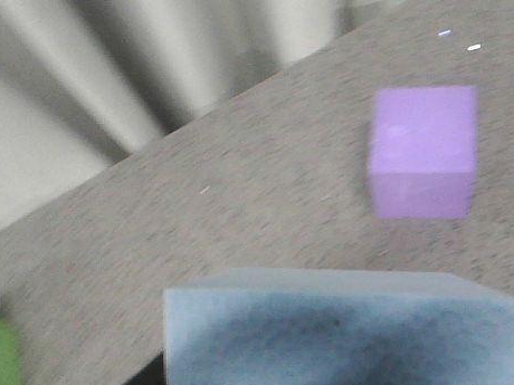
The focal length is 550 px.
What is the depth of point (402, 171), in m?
0.313
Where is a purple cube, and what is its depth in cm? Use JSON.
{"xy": [424, 131], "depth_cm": 32.2}
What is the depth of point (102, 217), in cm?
39.8
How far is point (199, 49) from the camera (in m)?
0.397
